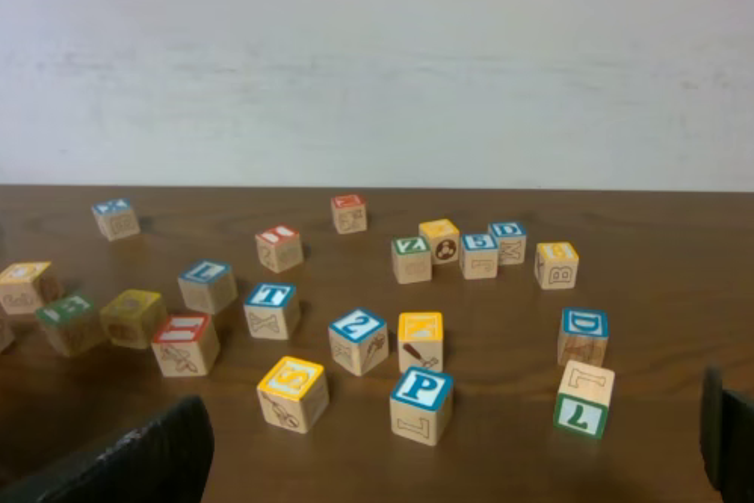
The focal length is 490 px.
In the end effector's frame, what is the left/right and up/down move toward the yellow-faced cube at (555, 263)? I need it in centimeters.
right 8.8 cm, down 10.7 cm
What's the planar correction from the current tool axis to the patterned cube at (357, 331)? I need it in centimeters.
left 6.6 cm, down 11.1 cm
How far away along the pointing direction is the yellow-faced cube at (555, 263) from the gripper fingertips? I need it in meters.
0.317 m
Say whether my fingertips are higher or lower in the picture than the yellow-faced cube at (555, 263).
lower
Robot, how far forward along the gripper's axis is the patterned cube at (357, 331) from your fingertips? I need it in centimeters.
21.2 cm
